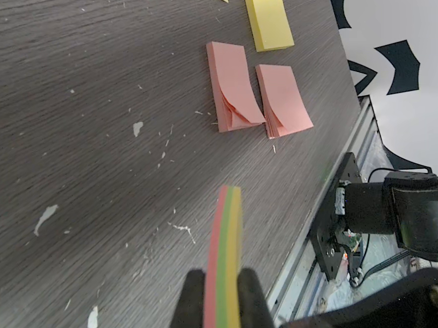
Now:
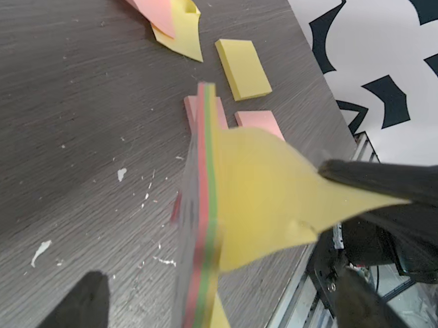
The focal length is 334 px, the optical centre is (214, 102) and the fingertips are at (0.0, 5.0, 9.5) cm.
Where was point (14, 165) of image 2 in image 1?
[13, 112]
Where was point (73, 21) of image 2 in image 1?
out of view
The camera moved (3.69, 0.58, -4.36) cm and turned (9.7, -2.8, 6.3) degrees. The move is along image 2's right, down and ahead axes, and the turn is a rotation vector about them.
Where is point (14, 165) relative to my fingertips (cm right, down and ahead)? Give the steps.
In image 1: (13, 112)
Lens distortion: small, but non-square pixels can throw off triangulation
Estimated depth ≈ 21.1 cm
Right of the camera ≈ -12.7 cm
Down from the camera ≈ 3.8 cm
Offset = (right, down, depth) − fingertips = (-12.7, 3.8, 21.1) − (0.0, 5.0, 9.5) = (-12.7, -1.2, 11.6) cm
Between the fingers? no
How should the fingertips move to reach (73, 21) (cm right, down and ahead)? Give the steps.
In image 1: out of view, so can't triangulate
Estimated depth ≈ 28.1 cm
Right of the camera ≈ -11.9 cm
Down from the camera ≈ -6.4 cm
Offset = (right, down, depth) − fingertips = (-11.9, -6.4, 28.1) − (0.0, 5.0, 9.5) = (-11.9, -11.4, 18.6) cm
Between the fingers? no
